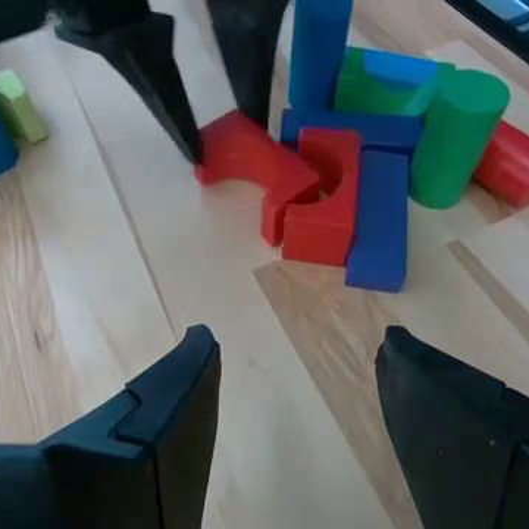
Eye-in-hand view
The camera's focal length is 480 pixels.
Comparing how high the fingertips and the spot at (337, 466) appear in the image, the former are higher.
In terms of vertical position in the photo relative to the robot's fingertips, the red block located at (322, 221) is further up.
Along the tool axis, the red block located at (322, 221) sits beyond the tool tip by 3.8 in.
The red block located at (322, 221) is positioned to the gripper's right.
